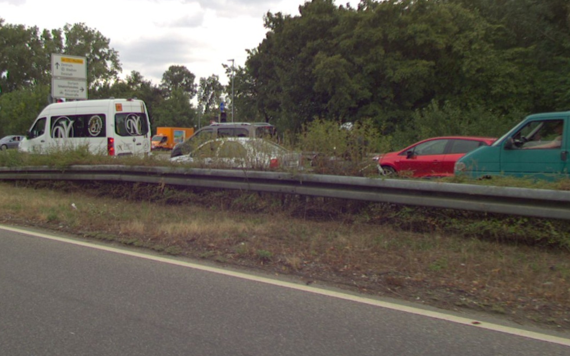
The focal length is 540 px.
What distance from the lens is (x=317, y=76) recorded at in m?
37.6

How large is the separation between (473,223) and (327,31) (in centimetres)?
3215

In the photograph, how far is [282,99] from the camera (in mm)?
39149

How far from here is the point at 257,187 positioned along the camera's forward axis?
834 cm

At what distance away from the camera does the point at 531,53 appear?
35.1 meters

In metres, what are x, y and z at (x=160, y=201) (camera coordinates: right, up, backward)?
(-2.30, -0.44, -9.86)

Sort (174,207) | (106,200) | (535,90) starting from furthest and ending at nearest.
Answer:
(535,90), (106,200), (174,207)

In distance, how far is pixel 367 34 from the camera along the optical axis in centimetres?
3190

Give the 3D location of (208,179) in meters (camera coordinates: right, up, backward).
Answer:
(-1.27, -0.02, -8.86)

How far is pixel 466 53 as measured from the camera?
33923 mm

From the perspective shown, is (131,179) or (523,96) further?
(523,96)

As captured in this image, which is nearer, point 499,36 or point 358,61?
point 358,61

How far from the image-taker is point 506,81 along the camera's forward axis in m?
34.4

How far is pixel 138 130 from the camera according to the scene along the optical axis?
17696 millimetres

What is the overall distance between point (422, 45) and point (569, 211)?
26.2 m

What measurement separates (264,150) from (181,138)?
180 centimetres

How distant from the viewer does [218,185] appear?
8723mm

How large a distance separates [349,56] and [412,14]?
4368mm

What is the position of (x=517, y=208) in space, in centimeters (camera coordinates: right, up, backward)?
(249, -30, -636)

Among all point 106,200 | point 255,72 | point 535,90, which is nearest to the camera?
point 106,200

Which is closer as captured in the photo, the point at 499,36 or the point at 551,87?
the point at 551,87

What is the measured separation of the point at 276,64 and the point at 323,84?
868 cm

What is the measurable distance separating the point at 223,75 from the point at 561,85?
32.8m
